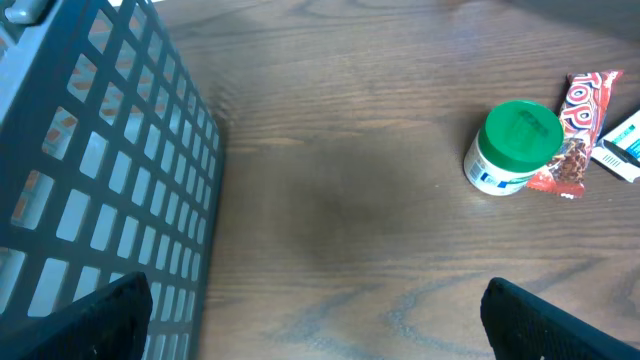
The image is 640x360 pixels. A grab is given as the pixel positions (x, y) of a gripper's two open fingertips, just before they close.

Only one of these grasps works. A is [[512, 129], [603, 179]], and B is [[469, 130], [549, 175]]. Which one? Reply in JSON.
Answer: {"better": "B", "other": "finger_hits_object"}

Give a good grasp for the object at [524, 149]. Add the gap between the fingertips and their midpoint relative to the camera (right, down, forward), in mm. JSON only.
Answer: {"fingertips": [[471, 124], [554, 172]], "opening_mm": 88, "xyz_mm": [184, -33, 316]}

